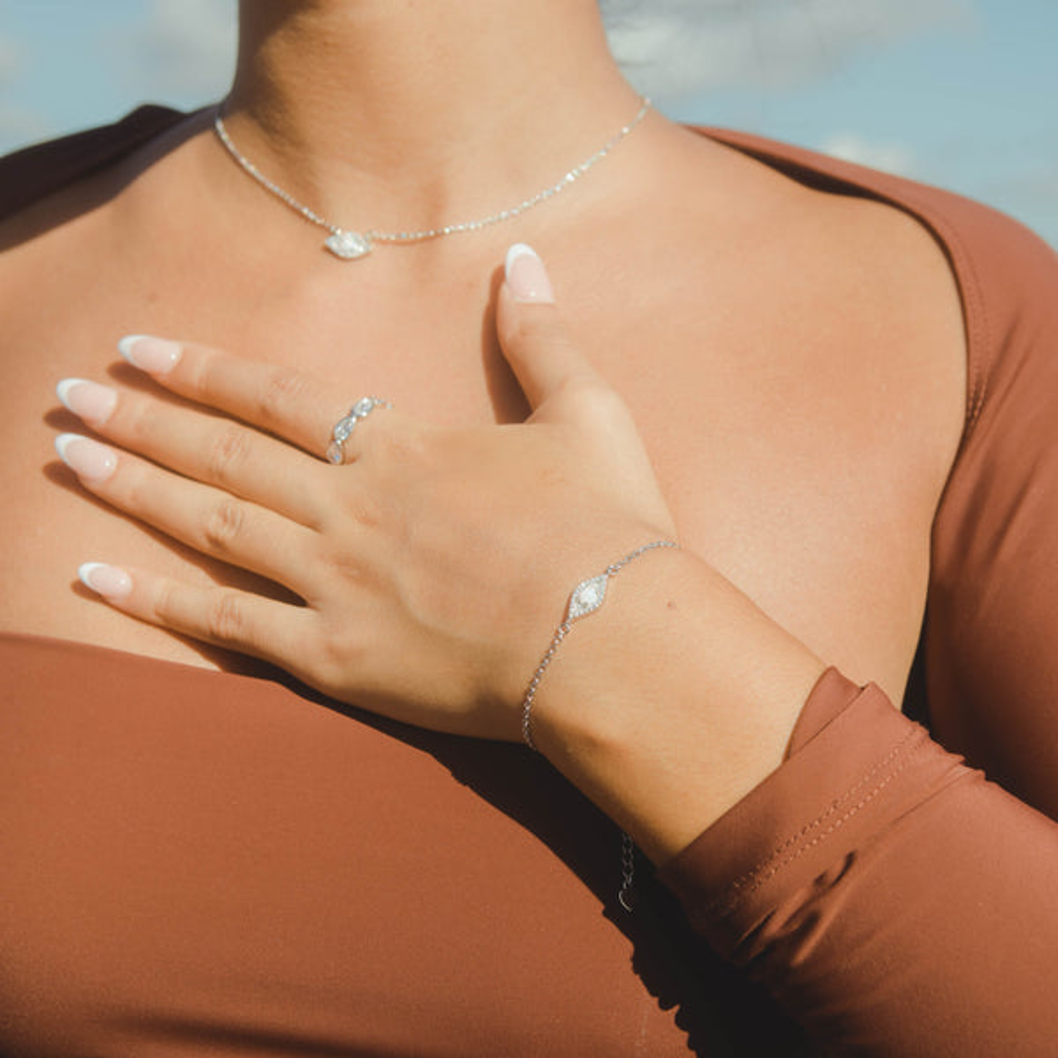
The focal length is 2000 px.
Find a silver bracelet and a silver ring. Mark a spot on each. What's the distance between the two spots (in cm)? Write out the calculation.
Silver bracelet: pixel (579, 610), depth: about 50.4 cm
Silver ring: pixel (350, 425), depth: about 55.3 cm
Offset across the image: about 7.9 cm
Depth offset = 55.3 - 50.4 = 4.9 cm
Straight-line distance = sqrt(offset across the image^2 + depth offset^2) = sqrt(7.9^2 + 4.9^2) = 9.3 cm
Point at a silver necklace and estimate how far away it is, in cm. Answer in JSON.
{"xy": [369, 237], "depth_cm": 61.7}
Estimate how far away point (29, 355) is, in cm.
60.2
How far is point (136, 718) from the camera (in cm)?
53.3
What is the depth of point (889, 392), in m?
0.572
